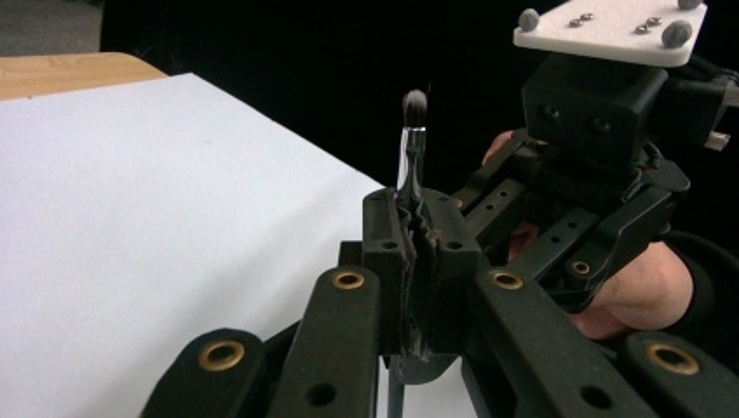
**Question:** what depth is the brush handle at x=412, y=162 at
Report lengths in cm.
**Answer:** Its depth is about 9.9cm.

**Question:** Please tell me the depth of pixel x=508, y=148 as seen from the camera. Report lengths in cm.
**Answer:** 17.7cm.

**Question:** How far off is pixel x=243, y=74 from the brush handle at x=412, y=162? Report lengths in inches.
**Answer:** Around 45.1in.

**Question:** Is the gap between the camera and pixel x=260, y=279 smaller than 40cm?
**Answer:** Yes.

